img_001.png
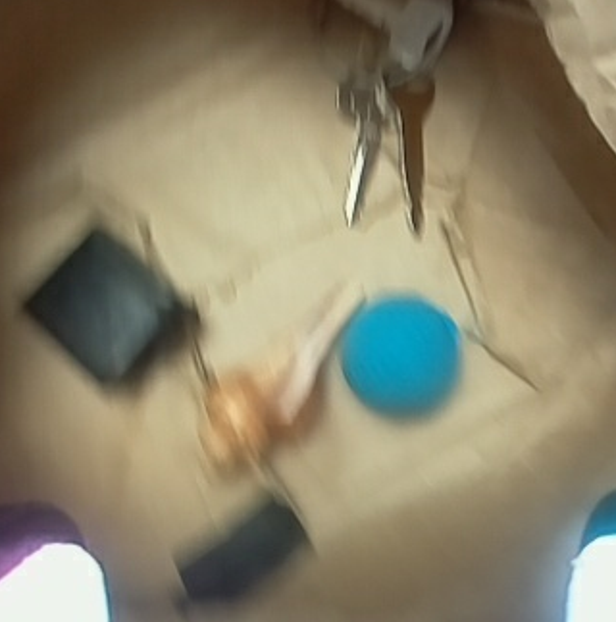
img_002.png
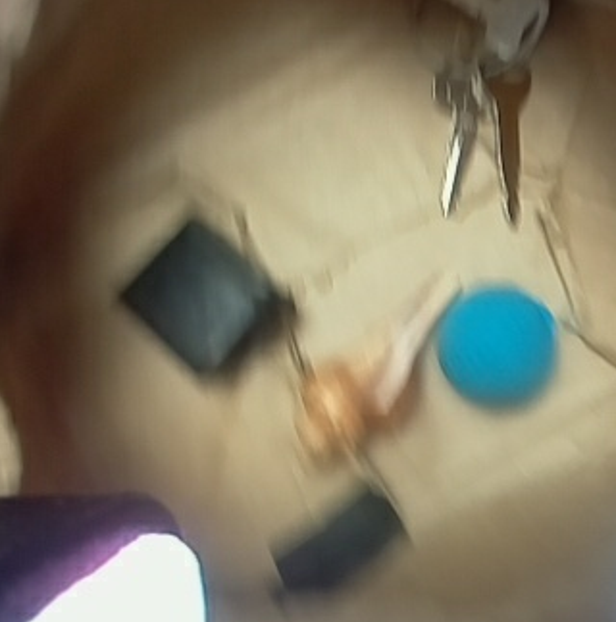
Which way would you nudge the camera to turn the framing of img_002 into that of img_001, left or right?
right

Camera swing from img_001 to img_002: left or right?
left

